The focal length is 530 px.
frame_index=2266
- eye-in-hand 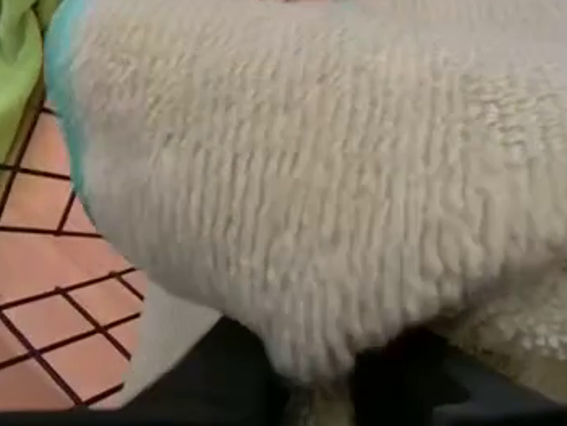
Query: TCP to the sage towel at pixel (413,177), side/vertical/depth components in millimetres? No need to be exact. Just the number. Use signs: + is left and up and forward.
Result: [-11, 34, -23]
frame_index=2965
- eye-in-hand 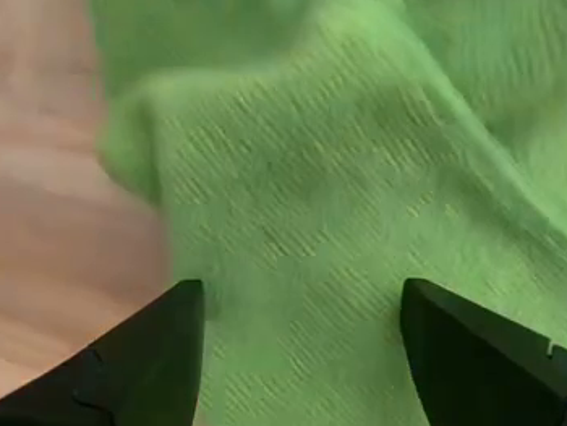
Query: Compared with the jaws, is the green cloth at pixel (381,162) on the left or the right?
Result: right
